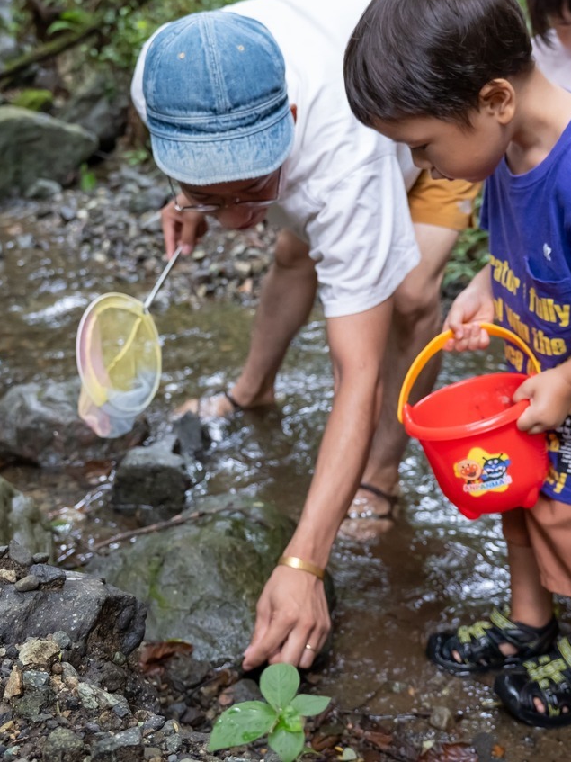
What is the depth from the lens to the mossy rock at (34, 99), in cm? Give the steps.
Opposite edges: (10, 99), (53, 103)
Physical size parallel to the image plane ≈ 37.3 cm
Apparent size = √((53 − 10)² + (103 − 99)²) = 43 px
Focal length ≈ 860 px
Depth = focal length × physical size / apparent size = 860 × 37.3 / 43 = 746.0 cm
